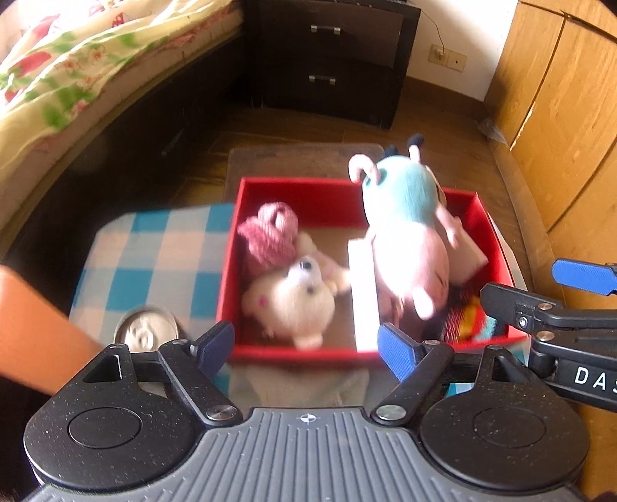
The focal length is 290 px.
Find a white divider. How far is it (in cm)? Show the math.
Pixel: (363, 294)
Opposite edges: (352, 295), (376, 293)
Size in pixels = √((376 − 352)² + (295 − 293)²) = 24 px
Actual size ≈ 2.0 cm
Distance from the camera = focal length × actual size ÷ size in pixels = 290 × 2.0 ÷ 24 = 24.2 cm
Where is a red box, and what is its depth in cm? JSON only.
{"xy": [231, 270], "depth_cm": 24.0}
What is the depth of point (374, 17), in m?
0.595
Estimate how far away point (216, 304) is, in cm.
28.6
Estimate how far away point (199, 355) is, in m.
0.096
